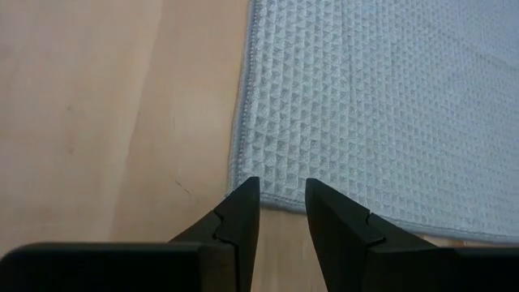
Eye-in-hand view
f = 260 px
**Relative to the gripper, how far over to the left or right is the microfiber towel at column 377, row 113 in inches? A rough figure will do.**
right by 3in

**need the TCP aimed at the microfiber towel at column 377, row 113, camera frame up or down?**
up

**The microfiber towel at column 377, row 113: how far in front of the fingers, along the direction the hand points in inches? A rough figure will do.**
approx. 3in

